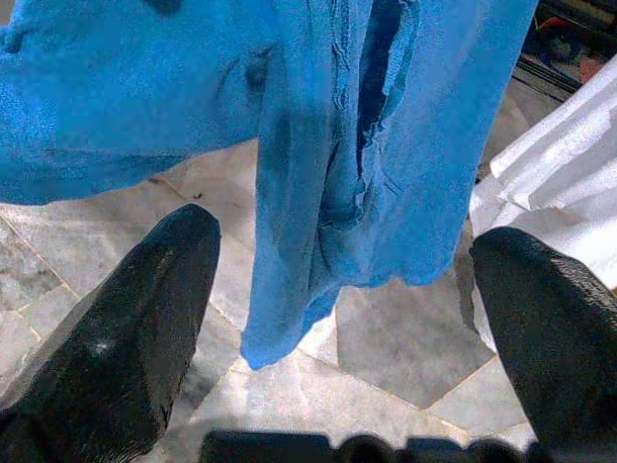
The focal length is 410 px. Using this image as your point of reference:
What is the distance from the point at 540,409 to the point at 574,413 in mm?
11

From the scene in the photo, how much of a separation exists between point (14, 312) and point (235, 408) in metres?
0.455

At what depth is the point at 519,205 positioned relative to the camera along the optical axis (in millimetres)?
716

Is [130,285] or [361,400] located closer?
[130,285]

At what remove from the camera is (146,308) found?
0.214ft

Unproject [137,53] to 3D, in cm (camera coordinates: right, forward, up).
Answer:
(-7.5, 17.6, 7.8)

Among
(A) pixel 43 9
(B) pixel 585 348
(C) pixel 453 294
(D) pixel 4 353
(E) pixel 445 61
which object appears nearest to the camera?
(B) pixel 585 348

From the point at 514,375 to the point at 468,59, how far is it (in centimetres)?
24.2

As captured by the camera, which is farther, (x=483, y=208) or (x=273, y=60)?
(x=483, y=208)

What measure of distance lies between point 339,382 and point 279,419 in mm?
136

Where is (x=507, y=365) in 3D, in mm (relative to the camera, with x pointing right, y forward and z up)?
(44, 89, -30)

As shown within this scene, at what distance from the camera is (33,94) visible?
162 mm

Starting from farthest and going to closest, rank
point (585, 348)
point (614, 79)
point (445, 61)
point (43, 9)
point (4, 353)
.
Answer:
1. point (4, 353)
2. point (614, 79)
3. point (445, 61)
4. point (43, 9)
5. point (585, 348)

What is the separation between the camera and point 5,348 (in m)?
0.743

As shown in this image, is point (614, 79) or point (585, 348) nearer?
point (585, 348)

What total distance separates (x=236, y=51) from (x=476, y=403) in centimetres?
88.5

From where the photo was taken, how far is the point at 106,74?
0.170 metres

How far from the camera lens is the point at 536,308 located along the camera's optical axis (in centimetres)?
7.8

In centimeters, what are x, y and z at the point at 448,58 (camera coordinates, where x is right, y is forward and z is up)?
(8.3, 23.4, 10.2)

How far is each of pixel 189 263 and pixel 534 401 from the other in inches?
2.89

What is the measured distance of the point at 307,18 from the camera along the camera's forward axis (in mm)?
158

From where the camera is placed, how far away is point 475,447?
0.188 feet

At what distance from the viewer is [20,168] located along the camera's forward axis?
0.629 ft
